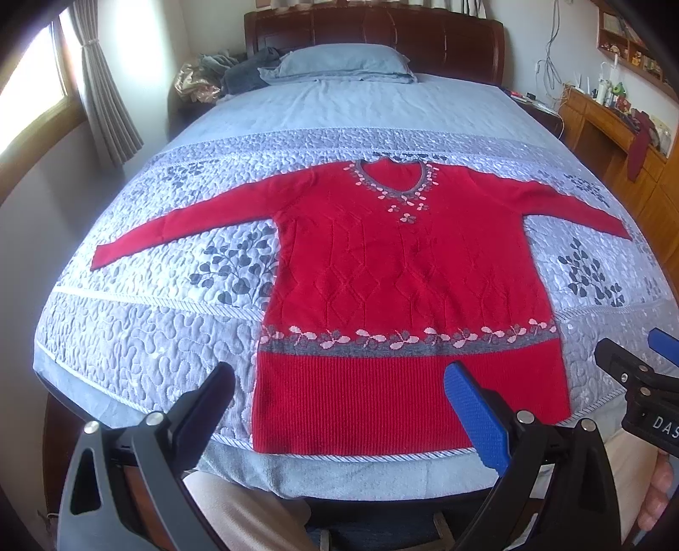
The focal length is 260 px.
Does the spot at pixel <258, 404> or the spot at pixel <424, 89> sit farther from the camera? Reply in plain English. -> Farther: the spot at pixel <424, 89>
Does the spot at pixel <485, 233> or the spot at pixel <165, 391> sit farther from the camera? Reply in plain English. -> Farther: the spot at pixel <485, 233>
Does the spot at pixel <356, 368> or the spot at pixel <196, 96> sit farther from the camera? Reply in plain English. -> Farther: the spot at pixel <196, 96>
Depth estimate for the spot at pixel <160, 120>, please. Reply in plain English. -> 44.8 in, roughly.
